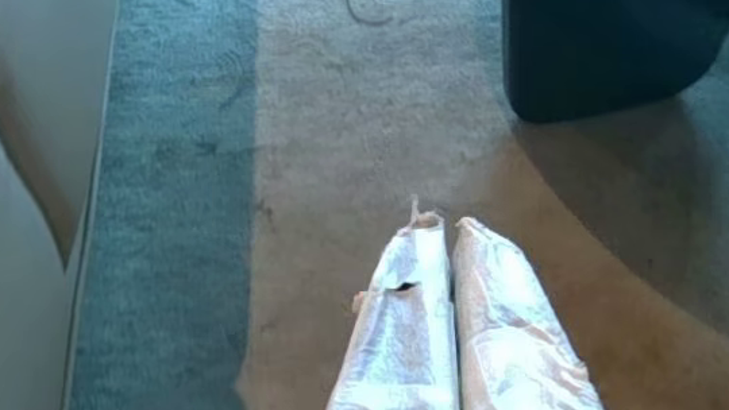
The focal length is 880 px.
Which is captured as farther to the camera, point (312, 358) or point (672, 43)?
point (672, 43)

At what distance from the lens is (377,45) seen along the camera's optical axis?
1106mm

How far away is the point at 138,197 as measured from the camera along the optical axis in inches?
37.92

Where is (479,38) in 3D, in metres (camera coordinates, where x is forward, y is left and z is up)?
(1.111, -0.142, 0.202)

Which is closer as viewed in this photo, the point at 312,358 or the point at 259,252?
the point at 312,358

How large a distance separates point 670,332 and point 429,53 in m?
0.45

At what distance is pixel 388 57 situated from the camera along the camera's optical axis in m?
1.09

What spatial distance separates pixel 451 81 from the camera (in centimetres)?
106.7

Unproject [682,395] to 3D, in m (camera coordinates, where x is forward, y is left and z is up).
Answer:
(0.822, -0.303, -0.184)

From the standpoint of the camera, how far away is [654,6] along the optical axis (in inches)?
35.78

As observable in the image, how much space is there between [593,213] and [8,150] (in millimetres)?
610

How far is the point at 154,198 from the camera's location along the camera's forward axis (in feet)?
3.16

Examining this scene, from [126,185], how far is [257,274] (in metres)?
0.19

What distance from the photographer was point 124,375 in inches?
32.83

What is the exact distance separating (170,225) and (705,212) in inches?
22.65

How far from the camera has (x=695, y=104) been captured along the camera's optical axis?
41.10 inches

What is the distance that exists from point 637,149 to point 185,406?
22.59 inches

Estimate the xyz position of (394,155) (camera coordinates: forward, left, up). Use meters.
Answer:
(0.998, -0.033, 0.052)

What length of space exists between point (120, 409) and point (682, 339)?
0.55 m

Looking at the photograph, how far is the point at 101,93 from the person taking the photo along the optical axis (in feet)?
2.50
